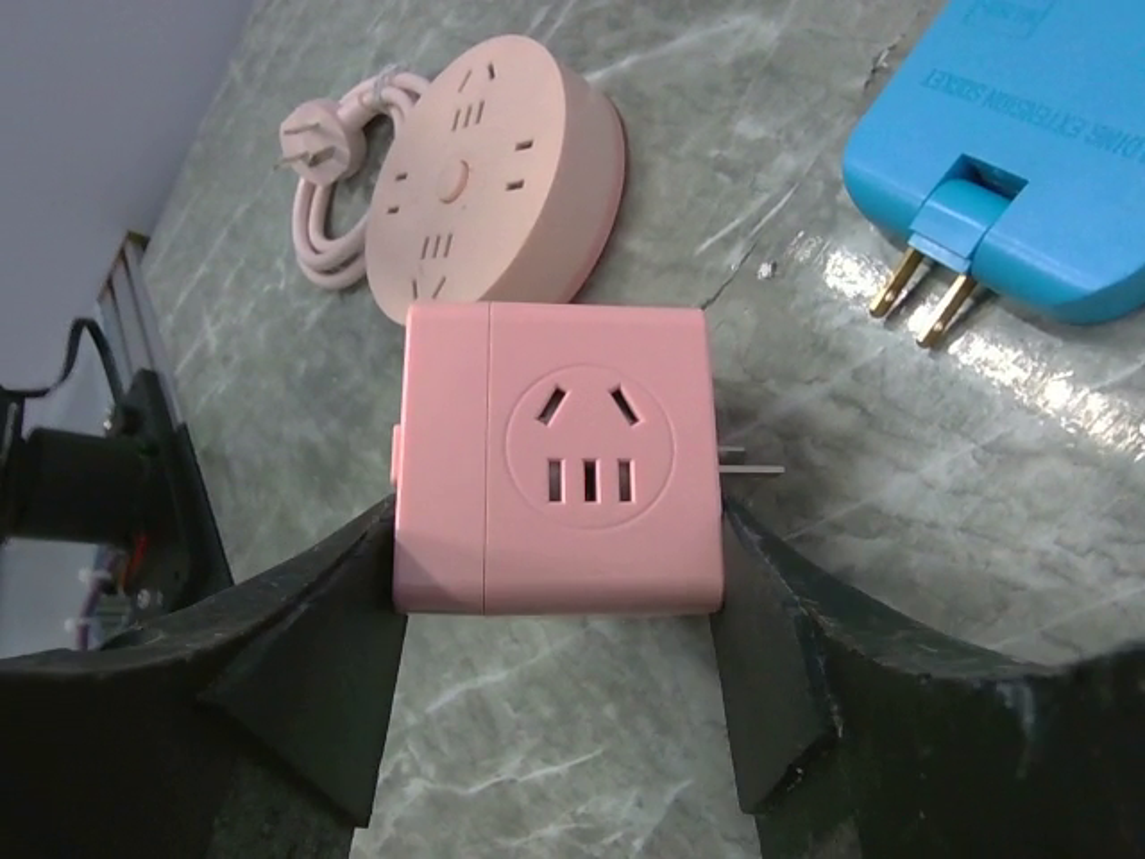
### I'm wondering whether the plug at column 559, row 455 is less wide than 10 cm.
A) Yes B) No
A) Yes

